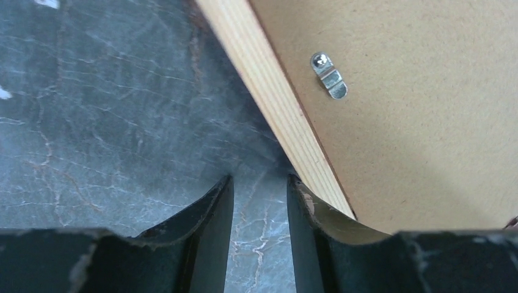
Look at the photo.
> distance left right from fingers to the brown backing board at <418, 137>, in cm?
Right by 9.1 centimetres.
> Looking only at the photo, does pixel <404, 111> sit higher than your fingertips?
Yes.
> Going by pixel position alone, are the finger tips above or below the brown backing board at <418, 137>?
Below.
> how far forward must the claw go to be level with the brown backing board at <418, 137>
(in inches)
0.7 inches.
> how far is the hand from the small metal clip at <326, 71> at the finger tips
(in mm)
68 millimetres.
